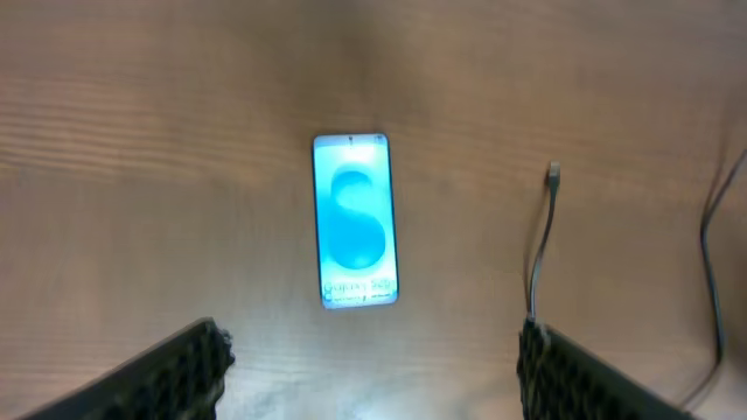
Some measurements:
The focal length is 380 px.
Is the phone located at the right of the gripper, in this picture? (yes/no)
no

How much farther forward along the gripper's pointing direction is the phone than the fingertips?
239 millimeters

